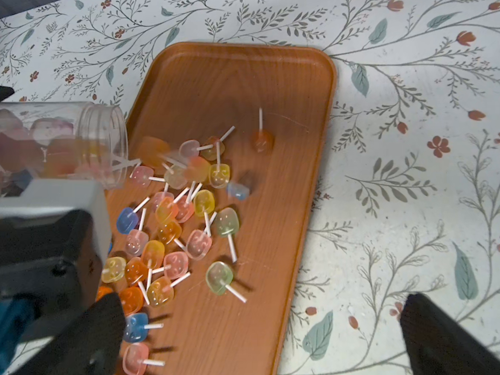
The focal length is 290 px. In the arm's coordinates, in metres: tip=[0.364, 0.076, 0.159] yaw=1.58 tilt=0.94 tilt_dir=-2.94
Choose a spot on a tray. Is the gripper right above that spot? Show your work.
Tray: at (247, 83)
Where the gripper would land: (315, 304)
Gap right in the picture ≈ -0.058 m
Gap up in the picture ≈ 0.198 m
Picture right, in the arm's axes = (cos(yaw), sin(yaw)) = (cos(1.58), sin(1.58)) = (-0.009, 1.000)
Picture up, in the arm's axes = (-sin(yaw), cos(yaw)) = (-1.000, -0.009)
Move = gap right * picture right + gap up * picture up = -0.058 * (-0.009, 1.000) + 0.198 * (-1.000, -0.009) = (-0.197, -0.060) m
Target = tip + move = (0.364, 0.076) + (-0.197, -0.060) = (0.167, 0.016) m
Length of the move = sqrt((-0.197)^2 + (-0.060)^2) = 0.206 m
Lined up (within 0.02 m)? 0.206 >= 0.02, so no
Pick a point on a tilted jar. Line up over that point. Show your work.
Tilted jar: at (91, 137)
Where the gripper would land: (315, 304)
Gap right in the picture ≈ -0.107 m
Gap up in the picture ≈ 0.080 m
Picture right, in the arm's axes = (cos(yaw), sin(yaw)) = (cos(1.58), sin(1.58)) = (-0.009, 1.000)
Picture up, in the arm's axes = (-sin(yaw), cos(yaw)) = (-1.000, -0.009)
Move = gap right * picture right + gap up * picture up = -0.107 * (-0.009, 1.000) + 0.080 * (-1.000, -0.009) = (-0.079, -0.108) m
Target = tip + move = (0.364, 0.076) + (-0.079, -0.108) = (0.285, -0.032) m
Length of the move = sqrt((-0.079)^2 + (-0.108)^2) = 0.134 m
Already lined up (within 0.02 m)? 0.134 >= 0.02, so no
